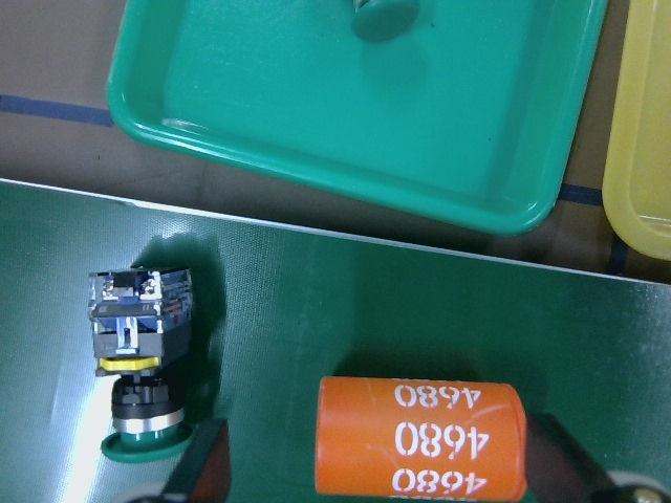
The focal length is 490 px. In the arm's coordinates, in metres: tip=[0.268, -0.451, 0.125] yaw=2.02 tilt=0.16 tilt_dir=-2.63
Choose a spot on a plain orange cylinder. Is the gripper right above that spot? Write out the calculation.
Plain orange cylinder: pixel (394, 437)
Where the gripper would land: (373, 426)
Offset right in the picture ~ 0.006 m
Offset up in the picture ~ -0.003 m
Picture right, in the arm's axes = (cos(yaw), sin(yaw)) = (cos(2.02), sin(2.02)) = (-0.434, 0.901)
Picture up, in the arm's axes = (-sin(yaw), cos(yaw)) = (-0.901, -0.434)
Move = offset right * picture right + offset up * picture up = 0.006 * (-0.434, 0.901) + (-0.003) * (-0.901, -0.434) = (0.000, 0.007) m
New position = tip + move = (0.268, -0.451) + (0.000, 0.007) = (0.268, -0.444) m
Length of the move = sqrt(0.000**2 + 0.007**2) = 0.007 m
Lined up (within 0.02 m)? 0.007 < 0.02, so yes
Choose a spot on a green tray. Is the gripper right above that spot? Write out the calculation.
Green tray: pixel (446, 121)
Where the gripper would land: (373, 426)
Offset right in the picture ~ 0.053 m
Offset up in the picture ~ 0.138 m
Picture right, in the arm's axes = (cos(yaw), sin(yaw)) = (cos(2.02), sin(2.02)) = (-0.434, 0.901)
Picture up, in the arm's axes = (-sin(yaw), cos(yaw)) = (-0.901, -0.434)
Move = offset right * picture right + offset up * picture up = 0.053 * (-0.434, 0.901) + 0.138 * (-0.901, -0.434) = (-0.147, -0.012) m
New position = tip + move = (0.268, -0.451) + (-0.147, -0.012) = (0.121, -0.463) m
Length of the move = sqrt((-0.147)**2 + (-0.012)**2) = 0.147 m
Lined up (within 0.02 m)? 0.147 >= 0.02, so no
